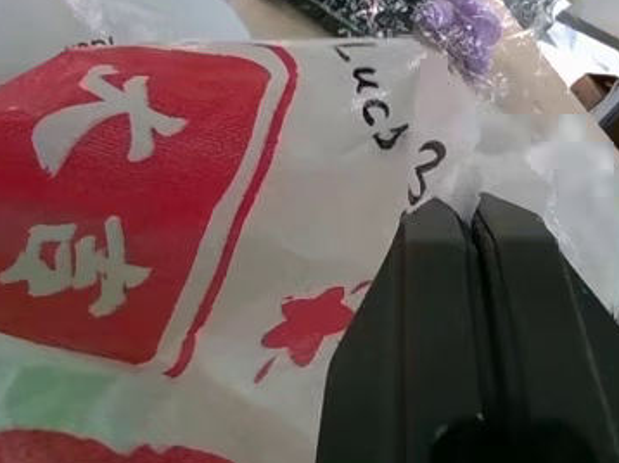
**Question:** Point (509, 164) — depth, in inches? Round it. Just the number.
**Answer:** 4

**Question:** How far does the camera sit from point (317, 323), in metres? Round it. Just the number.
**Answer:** 0.12

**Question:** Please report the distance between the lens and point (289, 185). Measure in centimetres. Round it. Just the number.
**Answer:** 12

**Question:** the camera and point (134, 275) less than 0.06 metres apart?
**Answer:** No.

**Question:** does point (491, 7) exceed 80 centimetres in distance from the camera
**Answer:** No.

